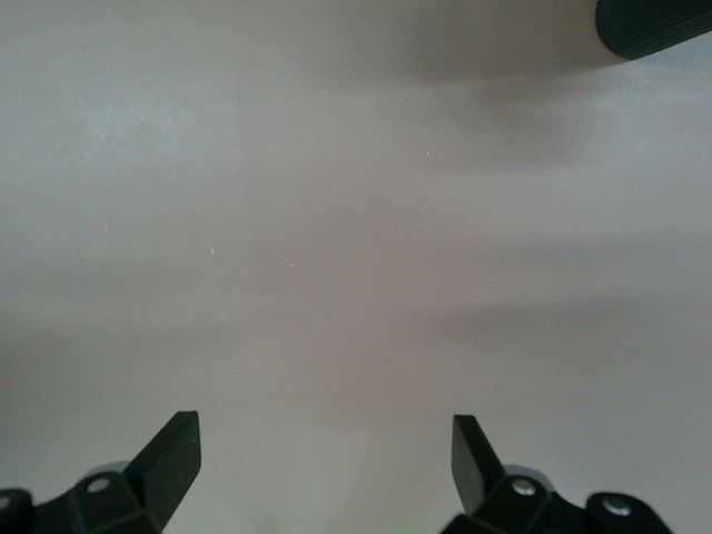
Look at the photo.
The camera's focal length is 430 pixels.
Query: depth of pixel (641, 441)
(in centimetres) No need to be exact. Don't use digits.
Result: Fifty-nine centimetres
Query: depth from camera for pixel (131, 339)
(in centimetres) No need to be exact. Don't use digits.
Result: Fifty-six centimetres
Query: Work out which of pixel (135, 39) and pixel (86, 373) is closer to the camera.
Result: Pixel (135, 39)
Query: Checking: how far is pixel (86, 373) from pixel (217, 282)? (in centimetres) No need to be exact. Don't use digits.
Result: Twenty-two centimetres
Query: Quick one: depth of pixel (309, 148)? (in centimetres) No need to be exact. Don't use digits.
Result: Fifty centimetres
Query: Estimate the camera's range to pixel (134, 135). (in centimetres) No need to be exact. Don't use digits.
Result: Fifty centimetres
Query: How far from the camera would you say pixel (217, 282) is? (in centimetres) No need to be exact. Don't use digits.
Result: Fifty-four centimetres
